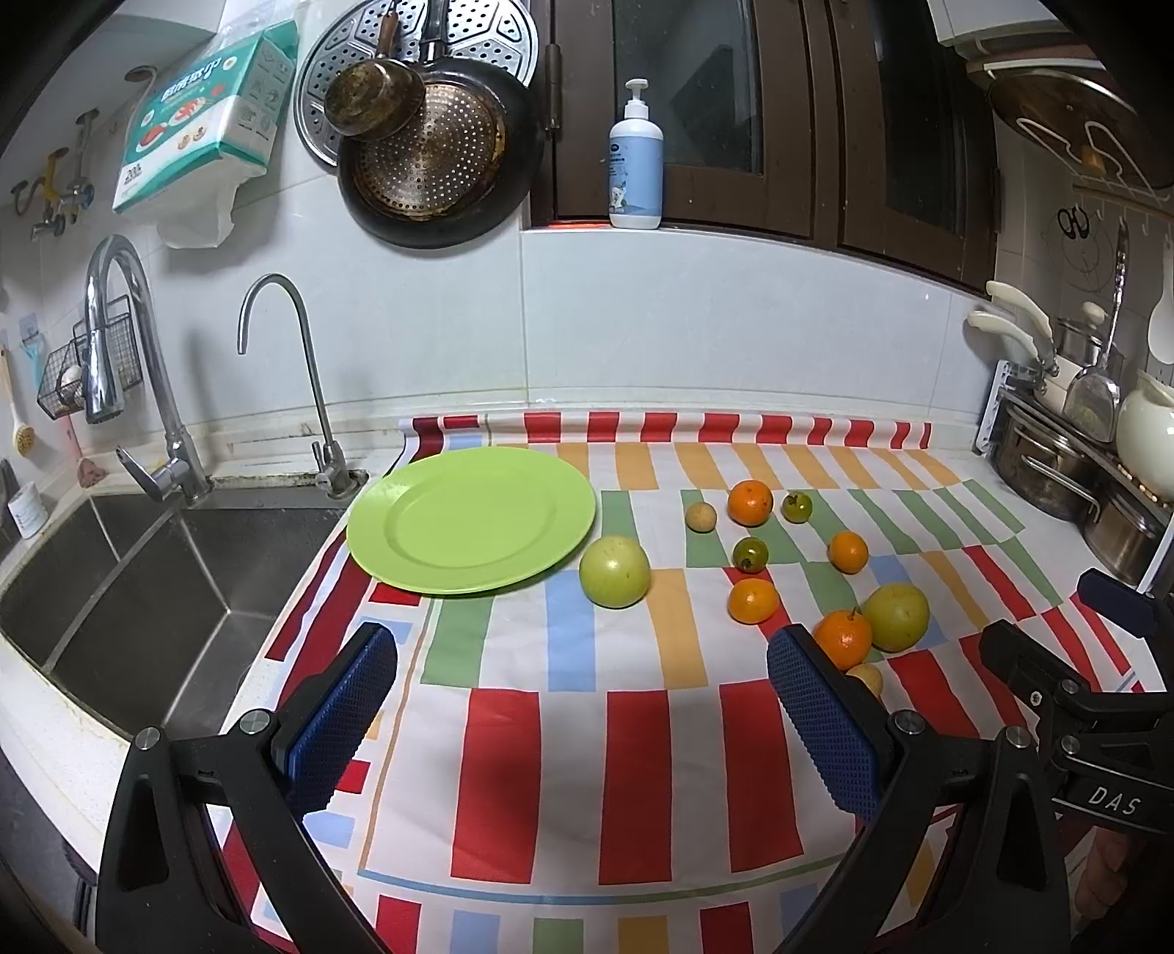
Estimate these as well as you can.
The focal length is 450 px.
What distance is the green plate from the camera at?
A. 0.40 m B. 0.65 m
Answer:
A. 0.40 m
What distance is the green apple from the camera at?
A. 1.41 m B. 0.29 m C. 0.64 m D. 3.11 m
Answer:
B. 0.29 m
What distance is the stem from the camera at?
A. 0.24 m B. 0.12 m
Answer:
A. 0.24 m
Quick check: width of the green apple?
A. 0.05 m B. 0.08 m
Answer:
A. 0.05 m
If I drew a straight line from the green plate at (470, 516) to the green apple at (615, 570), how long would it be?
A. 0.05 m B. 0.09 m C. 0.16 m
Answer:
C. 0.16 m
